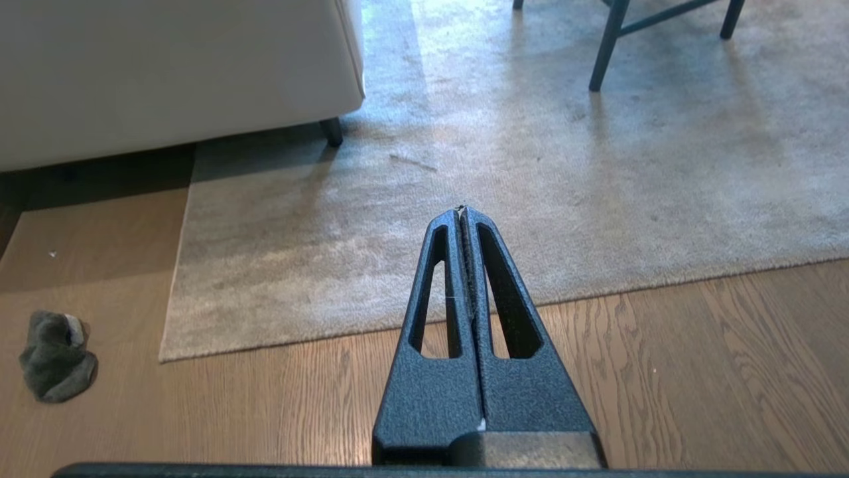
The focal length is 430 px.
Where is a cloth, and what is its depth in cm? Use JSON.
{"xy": [54, 356], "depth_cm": 74.1}
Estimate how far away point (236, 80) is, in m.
0.728
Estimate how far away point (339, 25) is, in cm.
68.1
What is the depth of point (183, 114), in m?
0.774
